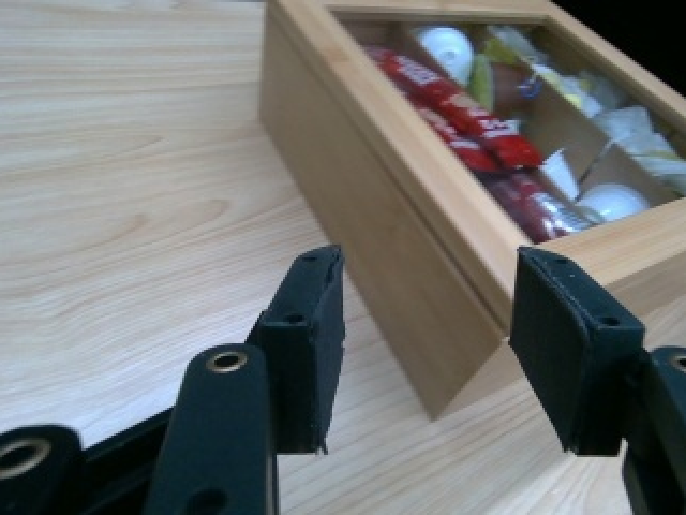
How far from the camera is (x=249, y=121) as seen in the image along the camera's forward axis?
316 mm

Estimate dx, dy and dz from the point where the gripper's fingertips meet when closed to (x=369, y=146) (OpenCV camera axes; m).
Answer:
(-0.008, -0.054, 0.089)

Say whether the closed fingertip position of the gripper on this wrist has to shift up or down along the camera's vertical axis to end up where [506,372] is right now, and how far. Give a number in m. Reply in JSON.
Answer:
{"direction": "down", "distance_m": 0.043}

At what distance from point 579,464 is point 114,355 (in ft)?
0.696

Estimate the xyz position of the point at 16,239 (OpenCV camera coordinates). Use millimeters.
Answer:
(-151, -8, 227)

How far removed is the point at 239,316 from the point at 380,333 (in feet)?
0.226

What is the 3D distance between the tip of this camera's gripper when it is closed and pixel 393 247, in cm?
9.2

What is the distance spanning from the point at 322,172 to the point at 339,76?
0.177ft

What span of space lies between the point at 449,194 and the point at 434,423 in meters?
0.105

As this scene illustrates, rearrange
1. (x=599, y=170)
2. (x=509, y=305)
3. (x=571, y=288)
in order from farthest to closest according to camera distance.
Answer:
(x=599, y=170)
(x=509, y=305)
(x=571, y=288)

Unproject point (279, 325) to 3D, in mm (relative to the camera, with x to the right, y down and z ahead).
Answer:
(-10, 11, 74)

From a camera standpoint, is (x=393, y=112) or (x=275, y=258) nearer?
(x=393, y=112)

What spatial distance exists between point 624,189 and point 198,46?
1.035 ft

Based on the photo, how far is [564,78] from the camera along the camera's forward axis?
31.9 centimetres

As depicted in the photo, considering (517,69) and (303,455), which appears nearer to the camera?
(303,455)

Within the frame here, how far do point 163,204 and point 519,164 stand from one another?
0.184 meters

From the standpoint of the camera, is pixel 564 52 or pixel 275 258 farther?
pixel 564 52

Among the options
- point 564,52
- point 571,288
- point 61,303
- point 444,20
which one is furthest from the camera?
point 564,52

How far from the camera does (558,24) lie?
1.116 ft

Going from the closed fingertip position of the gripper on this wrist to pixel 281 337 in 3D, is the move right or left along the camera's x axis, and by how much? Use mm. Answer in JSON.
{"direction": "left", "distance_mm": 30}

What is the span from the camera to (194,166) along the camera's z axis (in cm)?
27.9

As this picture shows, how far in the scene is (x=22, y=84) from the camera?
0.294 metres

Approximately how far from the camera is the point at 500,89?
0.268 m

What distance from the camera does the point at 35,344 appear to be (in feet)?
0.649

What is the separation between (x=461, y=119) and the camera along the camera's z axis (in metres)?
0.226

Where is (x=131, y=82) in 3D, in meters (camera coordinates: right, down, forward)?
(-0.138, -0.115, 0.316)

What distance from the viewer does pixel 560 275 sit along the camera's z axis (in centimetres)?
8.5
